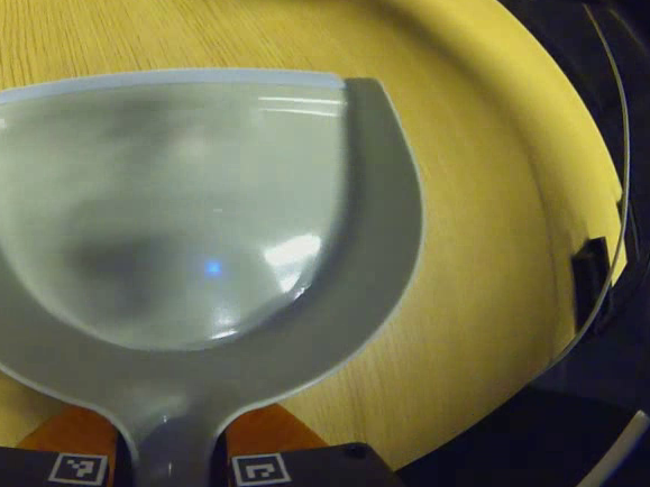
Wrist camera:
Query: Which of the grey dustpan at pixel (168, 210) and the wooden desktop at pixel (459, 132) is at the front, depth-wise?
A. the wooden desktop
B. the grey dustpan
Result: B. the grey dustpan
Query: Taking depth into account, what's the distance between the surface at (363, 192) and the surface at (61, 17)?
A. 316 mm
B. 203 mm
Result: B. 203 mm
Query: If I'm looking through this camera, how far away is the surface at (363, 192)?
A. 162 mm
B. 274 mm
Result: A. 162 mm
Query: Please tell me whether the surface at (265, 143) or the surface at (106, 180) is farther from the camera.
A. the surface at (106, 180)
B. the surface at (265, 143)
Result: B. the surface at (265, 143)
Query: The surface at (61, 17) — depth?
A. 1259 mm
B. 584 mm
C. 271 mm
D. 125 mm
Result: D. 125 mm
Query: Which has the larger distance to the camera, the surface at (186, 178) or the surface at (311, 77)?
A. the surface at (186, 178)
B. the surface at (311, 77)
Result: B. the surface at (311, 77)
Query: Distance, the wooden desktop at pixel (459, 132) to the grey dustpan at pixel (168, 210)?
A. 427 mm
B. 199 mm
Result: B. 199 mm
